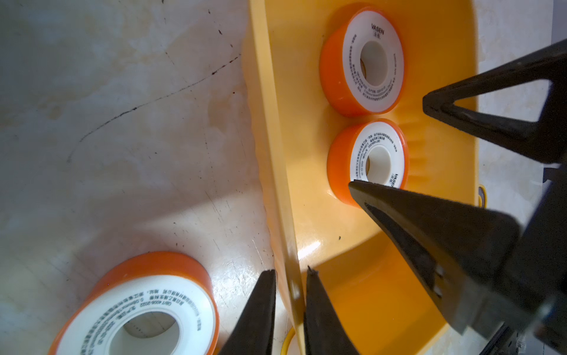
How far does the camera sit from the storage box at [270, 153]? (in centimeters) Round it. 8 cm.
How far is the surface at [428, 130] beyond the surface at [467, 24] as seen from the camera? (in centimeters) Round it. 3 cm.
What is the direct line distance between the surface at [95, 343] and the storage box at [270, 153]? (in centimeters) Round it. 12 cm.
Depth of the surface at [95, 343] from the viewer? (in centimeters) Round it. 9 cm.
